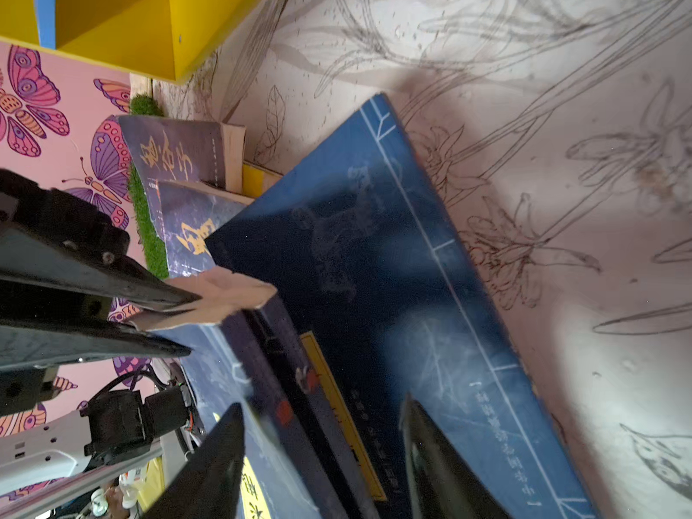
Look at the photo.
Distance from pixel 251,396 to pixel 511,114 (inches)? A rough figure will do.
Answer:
roughly 6 in
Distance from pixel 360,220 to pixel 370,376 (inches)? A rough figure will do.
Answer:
roughly 3 in
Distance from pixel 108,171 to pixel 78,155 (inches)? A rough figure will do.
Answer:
roughly 2 in
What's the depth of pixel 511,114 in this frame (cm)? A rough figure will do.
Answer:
Its depth is about 13 cm.
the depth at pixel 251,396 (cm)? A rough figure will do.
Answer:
Approximately 9 cm.
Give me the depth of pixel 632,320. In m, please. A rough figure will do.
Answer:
Estimated at 0.11 m.
